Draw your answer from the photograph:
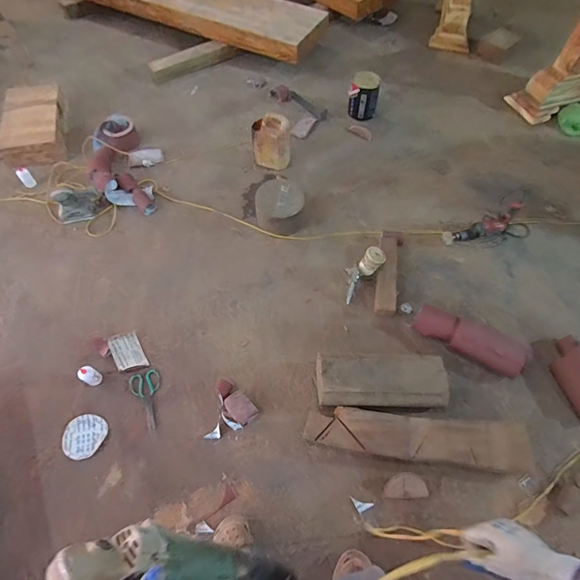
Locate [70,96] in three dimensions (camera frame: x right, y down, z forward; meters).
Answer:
(-1.290, -1.133, 2.301)

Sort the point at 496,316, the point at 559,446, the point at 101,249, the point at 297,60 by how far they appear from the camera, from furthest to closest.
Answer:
the point at 297,60 → the point at 101,249 → the point at 496,316 → the point at 559,446

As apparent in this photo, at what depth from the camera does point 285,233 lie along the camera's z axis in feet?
5.74

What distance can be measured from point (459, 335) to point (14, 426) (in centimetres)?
170.8

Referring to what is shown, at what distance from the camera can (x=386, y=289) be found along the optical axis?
1588 mm

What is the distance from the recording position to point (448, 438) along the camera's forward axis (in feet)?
4.01

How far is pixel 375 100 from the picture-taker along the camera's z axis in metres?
2.13

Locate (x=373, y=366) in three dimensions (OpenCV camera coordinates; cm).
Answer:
(31.5, 28.7, 132.5)

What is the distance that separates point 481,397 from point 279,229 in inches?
45.13

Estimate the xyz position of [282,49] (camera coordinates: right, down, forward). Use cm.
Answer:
(-3.5, -148.9, 237.4)

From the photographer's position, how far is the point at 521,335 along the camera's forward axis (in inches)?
62.57

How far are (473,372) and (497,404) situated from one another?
0.503ft

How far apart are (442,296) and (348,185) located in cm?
76.8

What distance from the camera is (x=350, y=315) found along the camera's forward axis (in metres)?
1.56

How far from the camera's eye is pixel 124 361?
146.7cm

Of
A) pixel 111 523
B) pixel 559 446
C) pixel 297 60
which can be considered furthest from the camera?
pixel 297 60

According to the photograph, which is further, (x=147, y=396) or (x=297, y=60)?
(x=297, y=60)

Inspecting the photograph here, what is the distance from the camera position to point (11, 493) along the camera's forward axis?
1.21m

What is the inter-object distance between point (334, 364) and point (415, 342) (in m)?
0.44

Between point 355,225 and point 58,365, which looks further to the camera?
point 355,225

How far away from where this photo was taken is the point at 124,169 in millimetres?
2039

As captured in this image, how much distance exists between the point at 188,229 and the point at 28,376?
0.90 meters

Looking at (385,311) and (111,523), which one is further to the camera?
(385,311)
